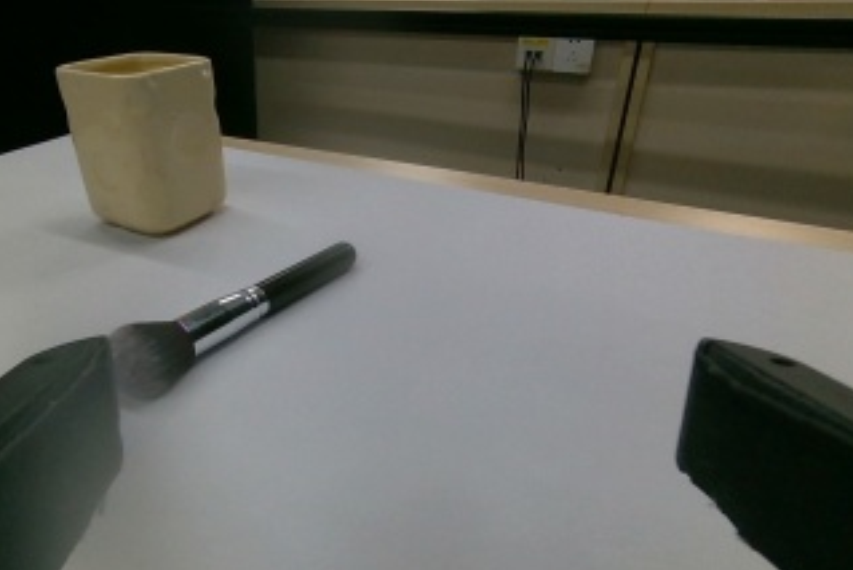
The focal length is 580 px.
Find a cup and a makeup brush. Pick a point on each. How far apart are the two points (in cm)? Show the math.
Cup: at (137, 97), depth ≈ 35.6 cm
Makeup brush: at (159, 349), depth ≈ 25.6 cm
Gap in the image plane ≈ 15.6 cm
Depth gap = 35.6 − 25.6 = 10.0 cm
Distance = √(gap in the image plane² + depth gap²) = √(15.6² + 10.0²) = 18.5 cm
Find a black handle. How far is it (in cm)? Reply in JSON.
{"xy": [303, 276], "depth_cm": 32.6}
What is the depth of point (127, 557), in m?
0.190
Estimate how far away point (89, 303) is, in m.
0.331
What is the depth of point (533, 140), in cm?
145.8
